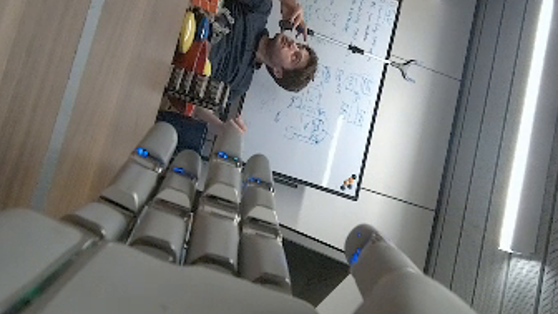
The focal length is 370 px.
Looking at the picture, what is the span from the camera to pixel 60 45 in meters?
0.229

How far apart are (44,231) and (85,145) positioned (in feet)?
0.840

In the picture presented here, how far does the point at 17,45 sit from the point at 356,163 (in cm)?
202.1

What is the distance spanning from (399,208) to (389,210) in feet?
0.232

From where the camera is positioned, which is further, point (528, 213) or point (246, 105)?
point (246, 105)

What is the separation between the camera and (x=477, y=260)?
193.2cm

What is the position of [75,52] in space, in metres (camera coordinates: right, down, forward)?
(-0.134, -0.063, 0.249)

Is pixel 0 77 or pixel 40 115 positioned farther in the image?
pixel 40 115

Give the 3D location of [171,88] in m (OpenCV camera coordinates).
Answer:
(-0.184, -0.107, 0.643)

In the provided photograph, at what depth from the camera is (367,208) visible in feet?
7.733

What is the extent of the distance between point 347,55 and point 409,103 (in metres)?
0.591

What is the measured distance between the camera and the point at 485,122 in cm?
217.3

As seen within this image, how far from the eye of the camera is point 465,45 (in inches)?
101.44

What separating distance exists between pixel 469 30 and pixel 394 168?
105.7 centimetres

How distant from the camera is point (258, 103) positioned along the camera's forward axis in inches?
81.62

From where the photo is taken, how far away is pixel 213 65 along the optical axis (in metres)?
1.519

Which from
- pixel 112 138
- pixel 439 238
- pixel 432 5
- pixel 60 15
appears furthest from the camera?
pixel 432 5

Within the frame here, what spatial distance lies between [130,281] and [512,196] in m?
1.954

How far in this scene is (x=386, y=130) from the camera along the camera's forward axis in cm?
243.0

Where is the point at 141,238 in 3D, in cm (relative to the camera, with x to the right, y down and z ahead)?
(-3.8, 2.1, 10.1)

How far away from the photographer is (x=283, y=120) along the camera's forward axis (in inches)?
82.07

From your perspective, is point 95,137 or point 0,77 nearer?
point 0,77

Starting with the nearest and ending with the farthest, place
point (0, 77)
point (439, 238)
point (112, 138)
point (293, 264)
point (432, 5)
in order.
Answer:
point (0, 77) → point (112, 138) → point (293, 264) → point (439, 238) → point (432, 5)
